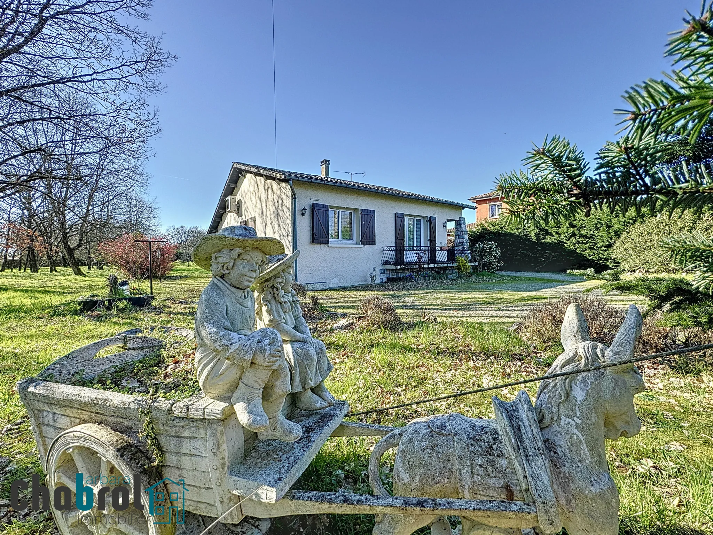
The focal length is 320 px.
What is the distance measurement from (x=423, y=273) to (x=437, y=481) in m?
14.8

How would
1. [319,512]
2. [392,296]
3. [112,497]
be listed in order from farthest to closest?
[392,296] → [112,497] → [319,512]

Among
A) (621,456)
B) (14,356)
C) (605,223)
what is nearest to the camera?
(621,456)

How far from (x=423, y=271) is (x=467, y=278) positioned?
7.27 ft

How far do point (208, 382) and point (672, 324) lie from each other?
3.65 metres

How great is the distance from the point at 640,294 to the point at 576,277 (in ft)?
54.2

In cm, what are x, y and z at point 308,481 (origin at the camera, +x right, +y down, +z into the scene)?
(-35, 155, 235)

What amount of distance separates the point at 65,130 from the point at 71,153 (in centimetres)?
70

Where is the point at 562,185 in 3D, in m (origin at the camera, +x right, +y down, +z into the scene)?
(0.74, -0.29, 1.16)

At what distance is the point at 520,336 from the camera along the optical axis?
5.51 m

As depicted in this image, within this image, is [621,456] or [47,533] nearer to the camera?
[47,533]

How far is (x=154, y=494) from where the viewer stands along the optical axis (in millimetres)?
1486

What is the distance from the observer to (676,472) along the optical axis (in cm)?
233

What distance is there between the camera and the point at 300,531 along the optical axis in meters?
2.04

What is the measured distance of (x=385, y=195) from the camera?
1503 centimetres

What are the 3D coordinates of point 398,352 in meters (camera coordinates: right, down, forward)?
(0.66, 1.33, 5.06)

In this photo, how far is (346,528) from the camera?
2039 millimetres

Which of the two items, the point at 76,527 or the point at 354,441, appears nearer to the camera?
the point at 76,527

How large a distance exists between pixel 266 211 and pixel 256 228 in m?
1.00

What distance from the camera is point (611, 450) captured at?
8.59ft

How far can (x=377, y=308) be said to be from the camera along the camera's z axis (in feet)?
21.1

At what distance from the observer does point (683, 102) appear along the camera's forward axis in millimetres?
787
